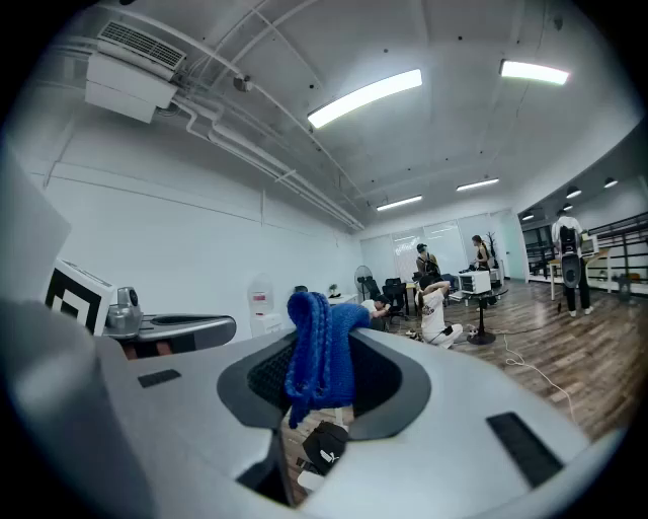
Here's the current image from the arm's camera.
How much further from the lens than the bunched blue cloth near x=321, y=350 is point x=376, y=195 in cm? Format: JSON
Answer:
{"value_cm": 442}
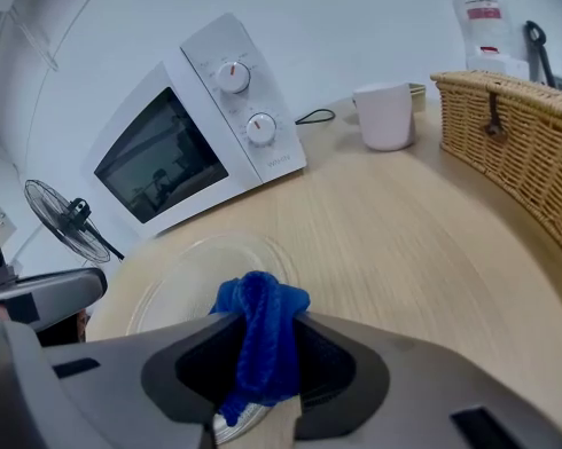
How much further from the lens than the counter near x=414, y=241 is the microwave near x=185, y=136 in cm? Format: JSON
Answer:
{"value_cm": 10}
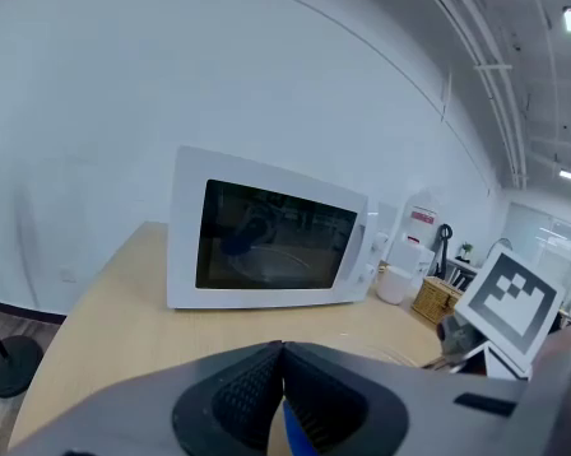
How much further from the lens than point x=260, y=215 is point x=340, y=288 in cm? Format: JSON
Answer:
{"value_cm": 11}
